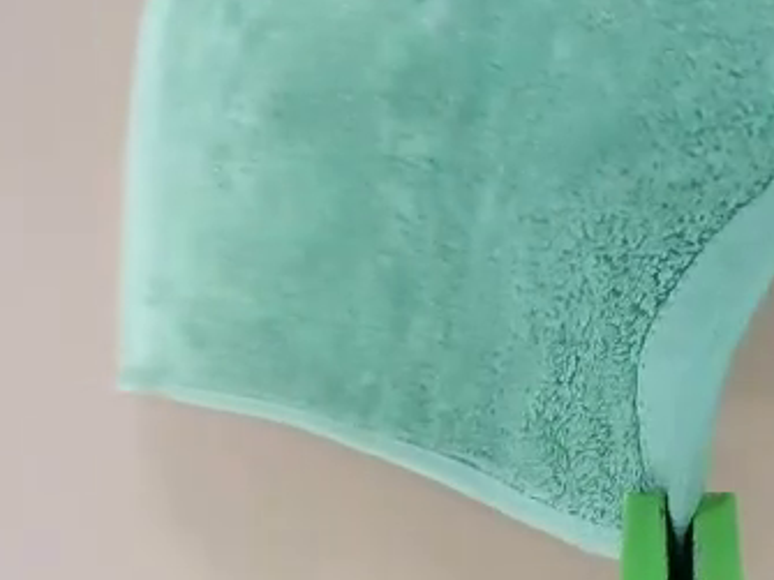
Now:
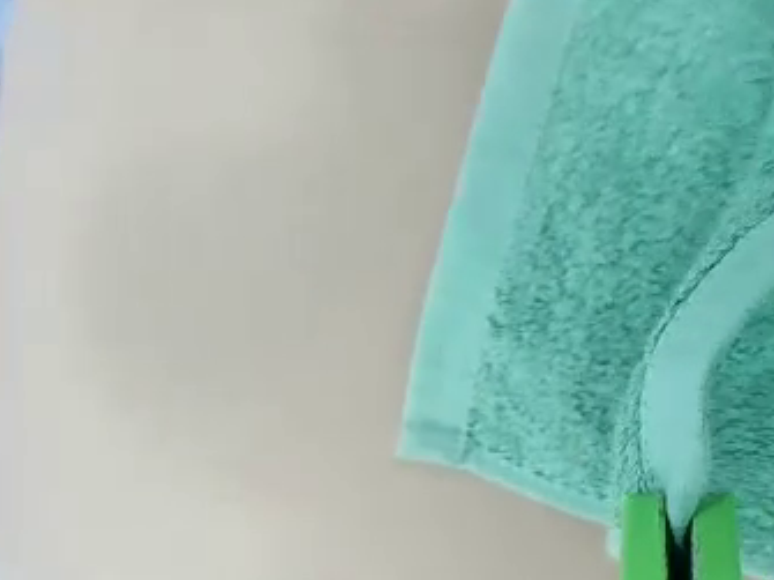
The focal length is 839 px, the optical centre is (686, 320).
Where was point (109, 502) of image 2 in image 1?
[12, 485]
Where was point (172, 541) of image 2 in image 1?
[46, 498]
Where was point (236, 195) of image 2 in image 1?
[43, 269]
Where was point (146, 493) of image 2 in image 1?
[28, 469]
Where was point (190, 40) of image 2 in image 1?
[10, 190]
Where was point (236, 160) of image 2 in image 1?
[40, 249]
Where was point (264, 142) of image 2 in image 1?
[51, 235]
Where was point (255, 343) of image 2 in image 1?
[64, 351]
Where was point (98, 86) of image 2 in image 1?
out of view
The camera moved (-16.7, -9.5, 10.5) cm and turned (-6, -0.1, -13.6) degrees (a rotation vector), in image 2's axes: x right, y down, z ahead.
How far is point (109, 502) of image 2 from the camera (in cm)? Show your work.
In image 1: (12, 485)
Lens distortion: too large to triangulate
Estimated depth ≈ 23.1 cm
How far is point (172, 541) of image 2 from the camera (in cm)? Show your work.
In image 1: (46, 498)
Lens distortion: too large to triangulate
Estimated depth ≈ 23.0 cm
